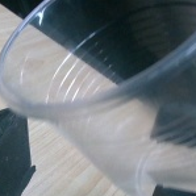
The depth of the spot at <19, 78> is 70 millimetres.
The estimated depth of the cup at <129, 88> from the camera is 46 millimetres.
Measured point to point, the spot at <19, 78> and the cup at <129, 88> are 35 millimetres apart.
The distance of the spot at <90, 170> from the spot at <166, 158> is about 228 millimetres.
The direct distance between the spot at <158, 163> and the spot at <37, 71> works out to 39 millimetres.
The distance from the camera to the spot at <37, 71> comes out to 76 millimetres.
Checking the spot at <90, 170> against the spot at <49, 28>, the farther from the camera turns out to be the spot at <90, 170>.
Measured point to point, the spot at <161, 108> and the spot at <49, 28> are 44 millimetres apart.
